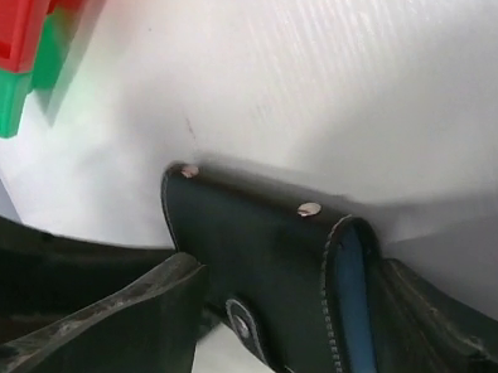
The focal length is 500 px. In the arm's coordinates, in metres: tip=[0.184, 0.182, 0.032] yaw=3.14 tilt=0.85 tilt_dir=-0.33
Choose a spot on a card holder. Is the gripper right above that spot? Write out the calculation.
Card holder: pixel (286, 257)
Going straight down, the gripper lands at: (298, 260)
Gap right in the image ≈ -0.005 m
Gap up in the image ≈ -0.003 m
Image right, in the arm's axes = (cos(yaw), sin(yaw)) = (cos(3.14), sin(3.14)) = (-1.000, 0.002)
Image up, in the arm's axes = (-sin(yaw), cos(yaw)) = (-0.002, -1.000)
Move = gap right × image right + gap up × image up = -0.005 × (-1.000, 0.002) + (-0.003) × (-0.002, -1.000) = (0.005, 0.003) m
Target = tip + move = (0.184, 0.182) + (0.005, 0.003) = (0.189, 0.185) m
Length of the move = √(0.005² + 0.003²) = 0.006 m
Lined up (within 0.02 m)? 0.006 < 0.02, so yes
